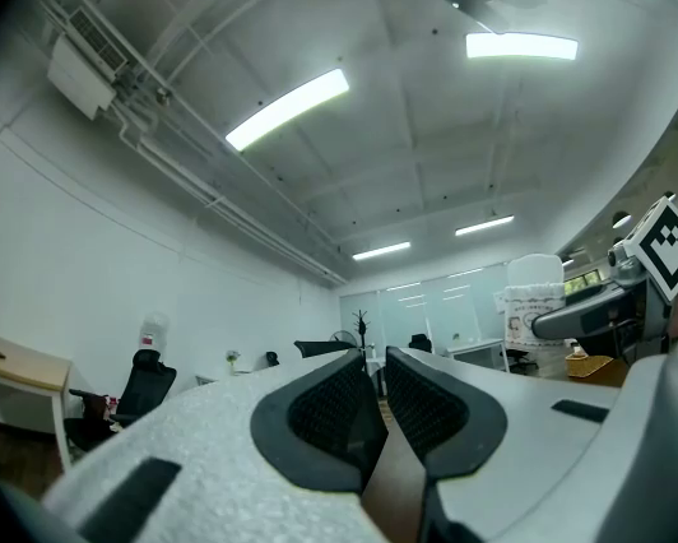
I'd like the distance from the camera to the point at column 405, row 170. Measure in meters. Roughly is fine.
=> Around 2.88 meters.
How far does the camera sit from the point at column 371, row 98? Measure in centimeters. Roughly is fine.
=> 180 centimeters, roughly.
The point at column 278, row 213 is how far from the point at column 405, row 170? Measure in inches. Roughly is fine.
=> About 97 inches, straight-line.
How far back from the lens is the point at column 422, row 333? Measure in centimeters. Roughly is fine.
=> Close to 392 centimeters.
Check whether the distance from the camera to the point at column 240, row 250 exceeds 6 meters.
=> no
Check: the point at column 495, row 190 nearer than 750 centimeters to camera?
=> yes
